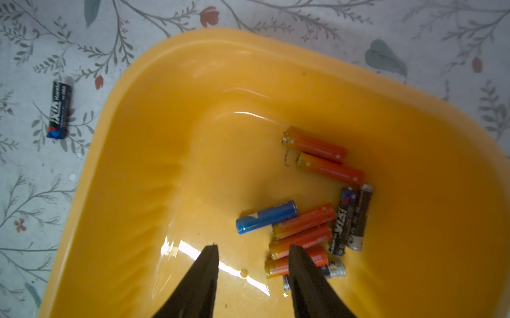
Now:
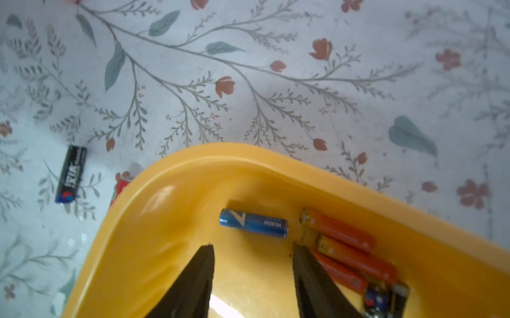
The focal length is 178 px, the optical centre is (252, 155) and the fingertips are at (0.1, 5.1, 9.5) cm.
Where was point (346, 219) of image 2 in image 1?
[322, 137]
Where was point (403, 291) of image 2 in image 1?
[370, 188]
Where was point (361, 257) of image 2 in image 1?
[334, 167]
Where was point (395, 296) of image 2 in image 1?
[363, 192]
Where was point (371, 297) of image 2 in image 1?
[345, 196]
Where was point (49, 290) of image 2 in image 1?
[58, 221]
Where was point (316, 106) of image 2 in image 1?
[299, 34]
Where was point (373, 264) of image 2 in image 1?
[344, 171]
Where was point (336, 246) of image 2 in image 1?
[313, 160]
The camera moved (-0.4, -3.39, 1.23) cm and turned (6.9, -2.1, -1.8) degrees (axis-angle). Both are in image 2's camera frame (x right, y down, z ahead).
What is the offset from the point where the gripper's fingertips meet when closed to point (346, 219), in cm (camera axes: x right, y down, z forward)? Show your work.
In image 1: (322, 137)
Lens distortion: small, but non-square pixels can throw off triangulation
Depth by eye ≈ 11.2 cm
Right of the camera ≈ 5.9 cm
Down from the camera ≈ 3.7 cm
From the fingertips = (right, down, depth) - fingertips = (5.9, 3.7, 11.2) - (0.1, 5.1, 9.5) = (5.8, -1.4, 1.7) cm
Would closing now pinch that exact spot? no
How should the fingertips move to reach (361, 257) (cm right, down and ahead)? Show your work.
In image 1: (334, 167)
Lens distortion: small
Without the rotation = (334, 167) rotated by (-6.9, 2.1, 1.8) degrees = (343, 192)
Shift in y = 192 - 257 = -65 px
Pixels from centre = 192 - 155 = 37 px
Depth = (focal length * move down - pixels from centre * move ahead) / shift = (178 * (-3.39) - 37 * 1.23) / (-65) = (-603.42 - 45.51) / (-65) = -648.93 / (-65) = 10.0 cm
Right of the camera ≈ 6.1 cm
Down from the camera ≈ 5.4 cm
From the fingertips = (right, down, depth) - fingertips = (6.1, 5.4, 10.0) - (0.1, 5.1, 9.5) = (6.0, 0.3, 0.5) cm
Would closing now pinch that exact spot? no
